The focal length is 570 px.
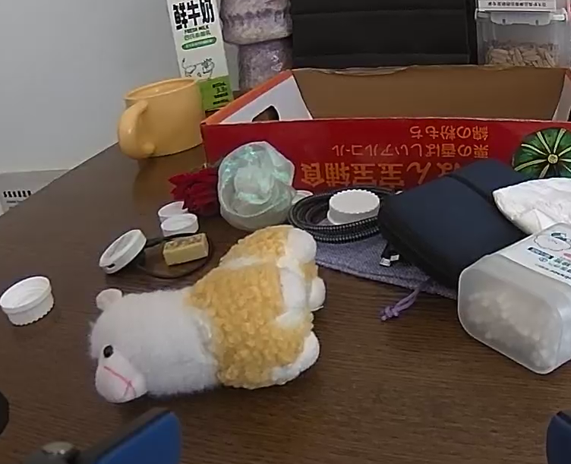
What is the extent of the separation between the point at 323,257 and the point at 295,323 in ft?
0.40

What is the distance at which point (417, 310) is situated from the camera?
314 mm

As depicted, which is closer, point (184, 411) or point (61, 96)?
point (184, 411)

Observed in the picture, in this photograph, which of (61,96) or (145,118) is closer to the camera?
(145,118)

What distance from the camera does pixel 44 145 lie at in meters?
1.27

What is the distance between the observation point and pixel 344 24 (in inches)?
30.03

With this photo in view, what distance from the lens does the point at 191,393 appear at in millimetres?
281

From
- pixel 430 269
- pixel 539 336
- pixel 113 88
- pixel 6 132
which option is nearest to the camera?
pixel 539 336

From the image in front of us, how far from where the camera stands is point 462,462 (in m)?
0.21

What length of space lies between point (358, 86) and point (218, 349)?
465 mm

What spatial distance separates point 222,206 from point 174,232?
2.13 inches

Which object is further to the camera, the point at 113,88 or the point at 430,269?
the point at 113,88

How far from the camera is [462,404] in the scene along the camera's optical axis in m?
0.24

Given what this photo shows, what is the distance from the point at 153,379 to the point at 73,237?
28.0 centimetres

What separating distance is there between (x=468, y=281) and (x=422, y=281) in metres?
0.06

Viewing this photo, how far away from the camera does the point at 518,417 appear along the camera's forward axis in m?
0.23

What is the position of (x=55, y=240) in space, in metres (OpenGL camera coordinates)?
(-0.216, -0.004, -0.497)

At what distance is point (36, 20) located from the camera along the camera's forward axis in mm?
1123

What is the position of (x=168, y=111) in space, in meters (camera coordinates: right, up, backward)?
(-0.139, 0.142, -0.649)

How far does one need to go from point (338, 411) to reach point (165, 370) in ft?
0.28

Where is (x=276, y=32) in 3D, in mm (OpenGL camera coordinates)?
(-20, 297, -808)

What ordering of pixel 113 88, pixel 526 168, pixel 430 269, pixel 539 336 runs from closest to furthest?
pixel 539 336, pixel 430 269, pixel 526 168, pixel 113 88

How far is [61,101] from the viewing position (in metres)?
1.19
